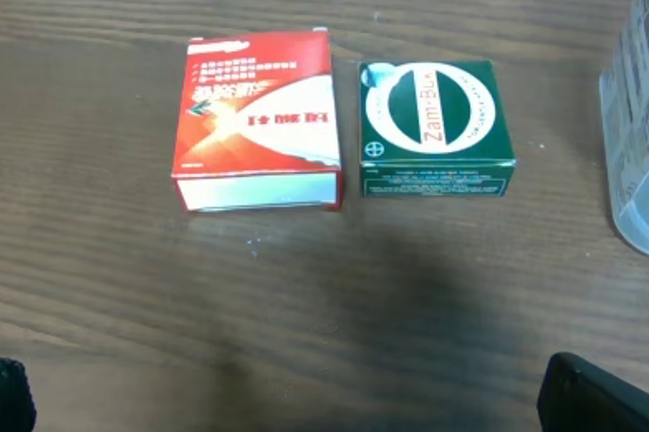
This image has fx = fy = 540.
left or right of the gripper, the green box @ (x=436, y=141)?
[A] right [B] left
[A]

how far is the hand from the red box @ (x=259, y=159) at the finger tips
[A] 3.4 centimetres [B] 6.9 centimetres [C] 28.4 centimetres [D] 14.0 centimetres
[D]

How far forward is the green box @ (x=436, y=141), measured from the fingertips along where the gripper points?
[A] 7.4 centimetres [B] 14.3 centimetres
[B]

